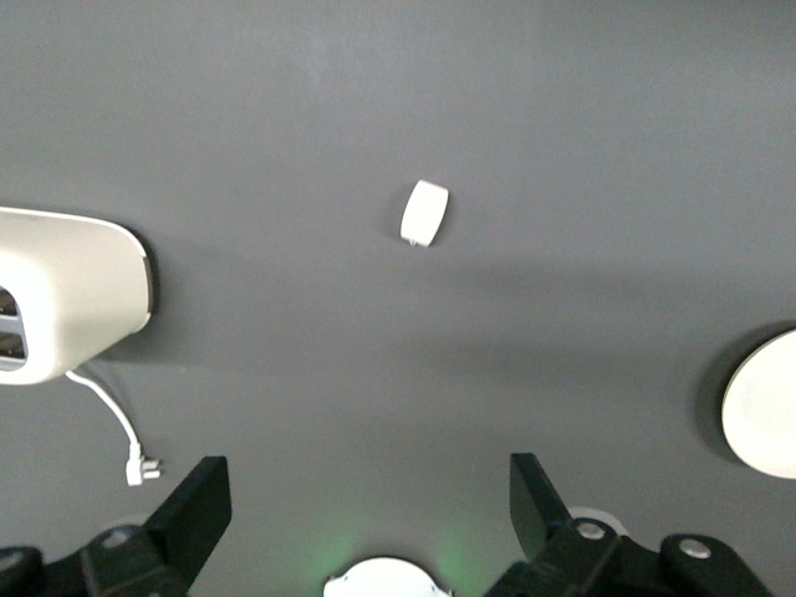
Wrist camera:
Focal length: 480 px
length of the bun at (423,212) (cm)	6
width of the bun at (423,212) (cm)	4
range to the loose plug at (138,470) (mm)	654
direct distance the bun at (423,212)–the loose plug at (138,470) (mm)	526
